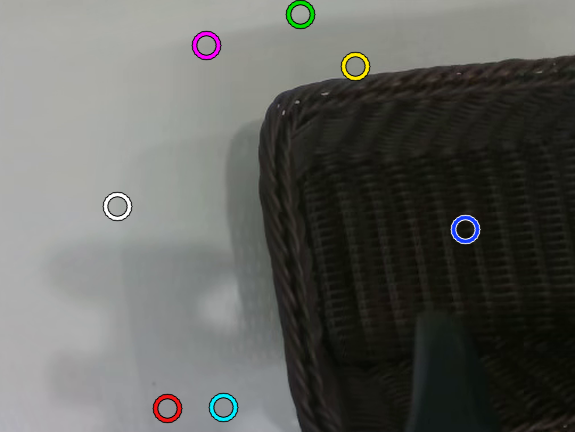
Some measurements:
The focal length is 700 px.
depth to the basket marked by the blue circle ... 45.5 centimetres
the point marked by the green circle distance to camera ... 46.9 centimetres
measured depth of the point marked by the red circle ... 42.3 centimetres
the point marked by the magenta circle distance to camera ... 45.6 centimetres
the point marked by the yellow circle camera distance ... 47.1 centimetres
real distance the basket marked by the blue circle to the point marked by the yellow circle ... 13.2 centimetres
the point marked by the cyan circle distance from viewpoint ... 42.9 centimetres
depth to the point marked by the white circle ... 43.4 centimetres
